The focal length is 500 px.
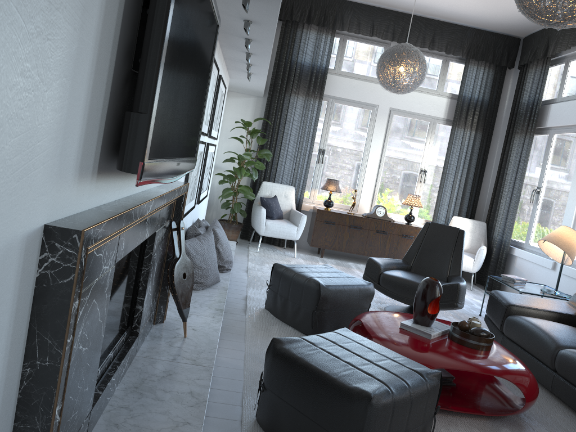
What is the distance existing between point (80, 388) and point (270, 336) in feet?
6.32

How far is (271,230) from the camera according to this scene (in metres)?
5.87

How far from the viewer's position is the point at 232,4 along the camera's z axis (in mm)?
2637

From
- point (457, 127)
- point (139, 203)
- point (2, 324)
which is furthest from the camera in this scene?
point (457, 127)

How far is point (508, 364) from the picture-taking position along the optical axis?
2.64 metres

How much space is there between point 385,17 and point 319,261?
10.6 feet

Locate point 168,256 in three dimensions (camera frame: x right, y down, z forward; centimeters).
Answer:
(-63, 32, 262)

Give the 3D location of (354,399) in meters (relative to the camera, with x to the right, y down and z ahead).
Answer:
(0.24, 0.73, 1.79)

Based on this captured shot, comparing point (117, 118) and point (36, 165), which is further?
point (117, 118)

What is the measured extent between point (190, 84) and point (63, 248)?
958mm

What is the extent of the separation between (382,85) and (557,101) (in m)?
2.24

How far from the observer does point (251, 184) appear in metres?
6.54

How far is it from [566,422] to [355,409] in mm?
1655

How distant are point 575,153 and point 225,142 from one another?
162 inches

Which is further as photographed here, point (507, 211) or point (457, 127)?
point (457, 127)

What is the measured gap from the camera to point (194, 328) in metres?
2.69

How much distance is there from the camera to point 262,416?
2.09m

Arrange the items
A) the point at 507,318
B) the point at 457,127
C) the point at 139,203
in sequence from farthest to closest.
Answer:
the point at 457,127 → the point at 507,318 → the point at 139,203

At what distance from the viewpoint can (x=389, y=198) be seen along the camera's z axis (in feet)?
22.4

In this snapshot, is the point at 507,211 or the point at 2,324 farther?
the point at 507,211

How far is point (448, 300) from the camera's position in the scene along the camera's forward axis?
3890 millimetres

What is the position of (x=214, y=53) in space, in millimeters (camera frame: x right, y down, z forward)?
(-346, -667, 2329)

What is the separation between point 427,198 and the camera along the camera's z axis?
6853mm
